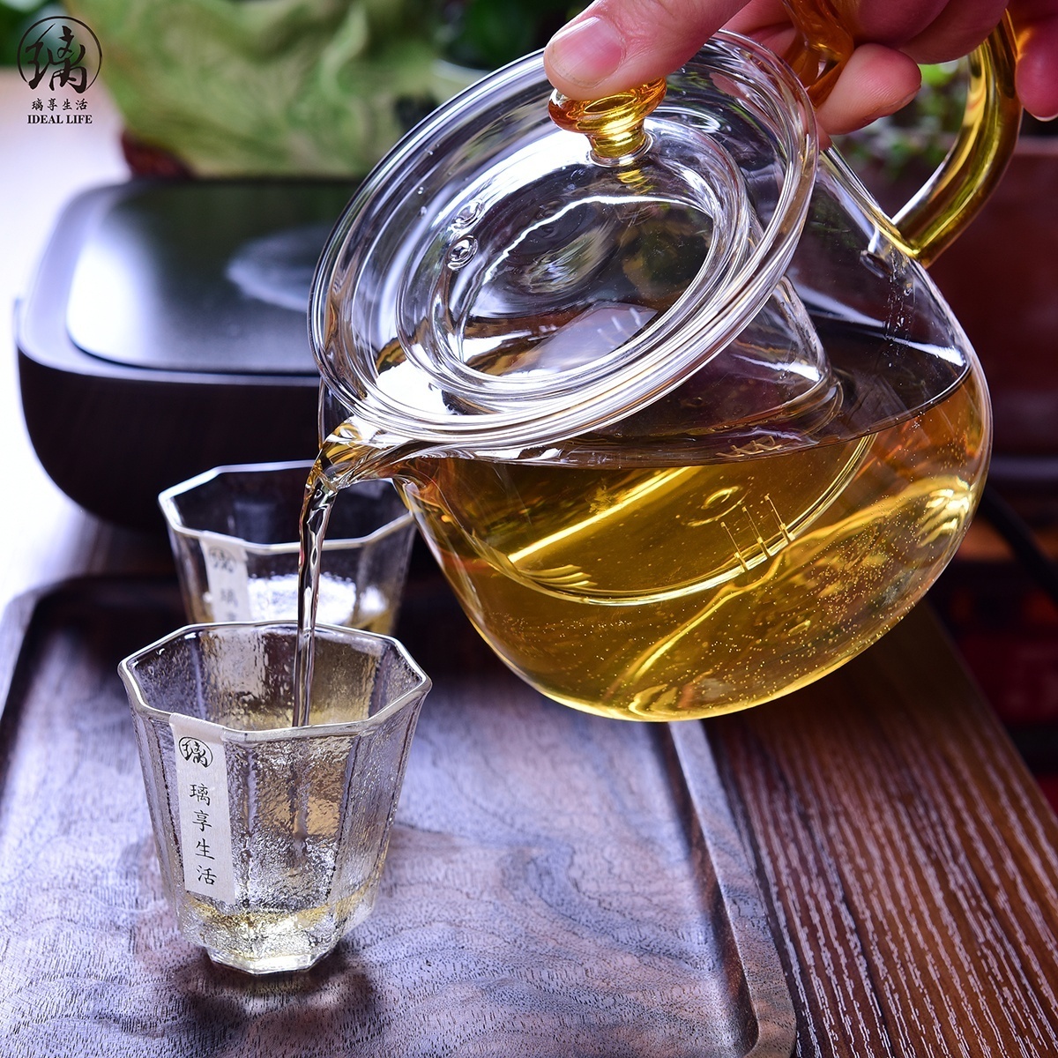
Question: Need depth of point (1040, 858) from the camera.
A) 62.4cm
B) 42.7cm
C) 29.2cm
D) 91.2cm
Answer: B

Question: Not the pixel distance, the real one: how far is the glass teapot lid at (577, 257) from the faceted glass tumbler at (271, 784)?
A) 10.7cm
B) 6.5cm
Answer: A

Question: Give the depth of the paper label on cup at (203, 808) relative to the camera.
A) 36.2cm
B) 82.0cm
C) 54.5cm
Answer: A

Question: Please report the distance between the lens and the faceted glass tumbler at (271, 784).
A) 36.0cm
B) 16.7cm
Answer: A

Question: How far from point (582, 631) is the paper label on cup at (203, 808)?
A) 17.9cm
B) 5.1cm
C) 11.8cm
D) 7.8cm
Answer: D

Question: what is distance of the glass teapot lid at (577, 257) to the camera
A) 22.9cm
B) 35.0cm
Answer: B

Question: Say the depth of point (637, 208).
A) 35.1cm
B) 50.9cm
Answer: A

Question: Not the pixel distance, the real one: how far is point (637, 208) from point (1040, 858)?
A) 79.4cm
B) 17.2cm
C) 36.9cm
Answer: B

